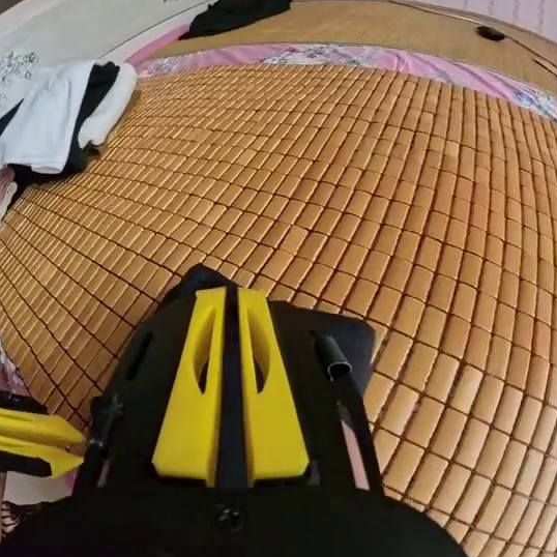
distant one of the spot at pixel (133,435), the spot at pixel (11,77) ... The spot at pixel (11,77)
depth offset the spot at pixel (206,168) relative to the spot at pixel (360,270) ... 13.9 cm
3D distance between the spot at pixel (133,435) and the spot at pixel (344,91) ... 61.0 cm
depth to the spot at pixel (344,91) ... 49.3 cm
